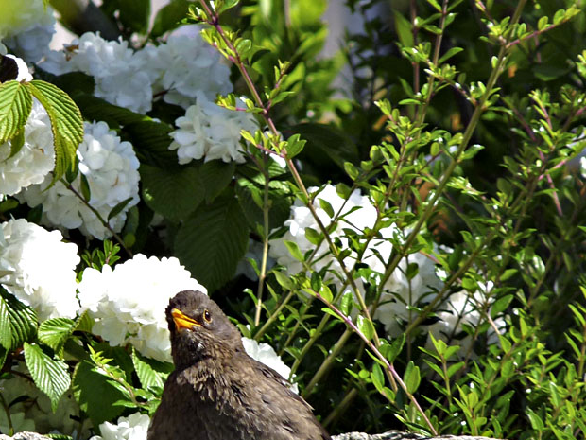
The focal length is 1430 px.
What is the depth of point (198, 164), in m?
1.352
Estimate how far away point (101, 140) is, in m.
1.289
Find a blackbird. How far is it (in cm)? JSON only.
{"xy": [228, 415], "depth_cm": 101.4}
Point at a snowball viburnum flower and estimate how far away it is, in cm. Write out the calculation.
Pixel: (134, 302)
Edges: (92, 314), (198, 283)
Size in pixels = √((198 − 92)² + (314 − 283)²) = 110 px
Physical size ≈ 9.2 cm
Depth = focal length × physical size / size in pixels = 1430 × 9.2 / 110 = 119.6 cm
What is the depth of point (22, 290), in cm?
118.6
